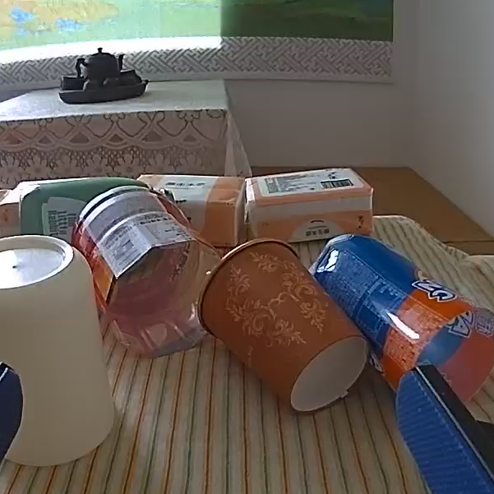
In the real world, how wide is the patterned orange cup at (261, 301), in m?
Best guess: 0.059 meters.
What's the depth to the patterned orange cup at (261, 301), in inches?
About 10.5 inches from the camera.
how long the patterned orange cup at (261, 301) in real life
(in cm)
Roughly 10.1 centimeters at its longest.
